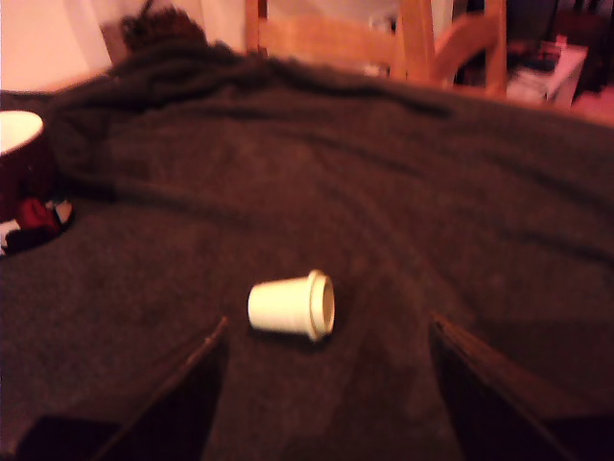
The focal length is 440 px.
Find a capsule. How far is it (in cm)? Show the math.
Location: (292, 305)
Opposite edges: (247, 306), (334, 306)
Size in pixels = 334 - 247 = 87 px
Real size ≈ 4.9 cm
Depth = focal length * real size / size in pixels = 440 * 4.9 / 87 = 24.8 cm
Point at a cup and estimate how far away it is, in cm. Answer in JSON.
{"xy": [24, 158], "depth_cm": 29.4}
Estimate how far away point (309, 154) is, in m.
0.41
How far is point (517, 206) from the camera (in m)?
0.32
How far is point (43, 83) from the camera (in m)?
0.65
